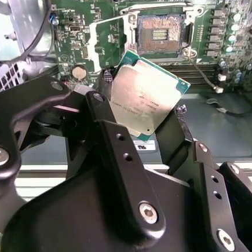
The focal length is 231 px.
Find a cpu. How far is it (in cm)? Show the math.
Position in the image: (148, 101)
Endpoints: (111, 81), (168, 113)
Apparent span = sqrt((168 - 111)^2 + (113 - 81)^2) = 65 px
True span ≈ 4.3 cm
Distance from the camera = focal length * true span / apparent span = 231 * 4.3 / 65 = 15.3 cm
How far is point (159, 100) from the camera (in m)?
0.147
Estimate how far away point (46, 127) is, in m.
0.102
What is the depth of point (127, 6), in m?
0.280
